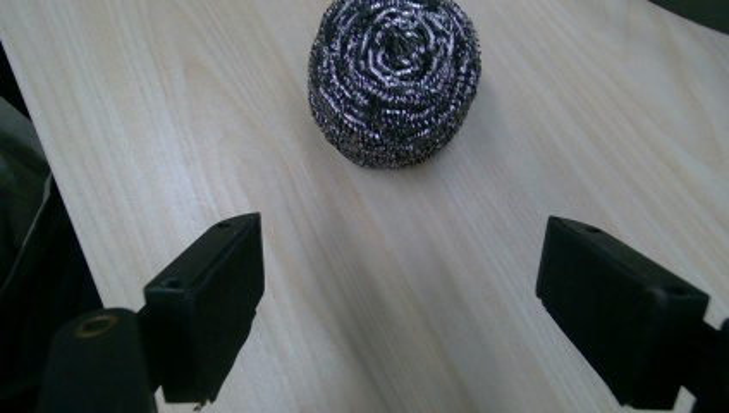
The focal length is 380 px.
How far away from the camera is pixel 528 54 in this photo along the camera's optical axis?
158 millimetres

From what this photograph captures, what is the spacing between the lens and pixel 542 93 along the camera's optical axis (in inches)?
6.07

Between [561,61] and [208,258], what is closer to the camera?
[208,258]

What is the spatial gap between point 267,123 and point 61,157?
0.086 m

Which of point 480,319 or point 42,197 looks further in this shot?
point 42,197

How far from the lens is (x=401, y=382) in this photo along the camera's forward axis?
135 mm

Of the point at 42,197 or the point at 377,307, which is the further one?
the point at 42,197

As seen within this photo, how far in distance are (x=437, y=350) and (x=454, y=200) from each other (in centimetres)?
5.7

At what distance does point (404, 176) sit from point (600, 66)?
0.315ft

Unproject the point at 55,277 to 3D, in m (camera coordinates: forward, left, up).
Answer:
(0.236, 0.196, -0.046)

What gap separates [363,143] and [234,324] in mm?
71

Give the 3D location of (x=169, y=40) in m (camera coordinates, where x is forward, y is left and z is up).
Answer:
(0.162, 0.085, 0.072)

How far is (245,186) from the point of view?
14.9cm

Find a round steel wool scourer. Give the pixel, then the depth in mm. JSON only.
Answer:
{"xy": [394, 78], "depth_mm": 116}

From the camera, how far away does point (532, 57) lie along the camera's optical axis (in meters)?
0.157

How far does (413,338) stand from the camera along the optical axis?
0.138 metres

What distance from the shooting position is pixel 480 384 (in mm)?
135

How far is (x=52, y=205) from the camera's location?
24.7 cm
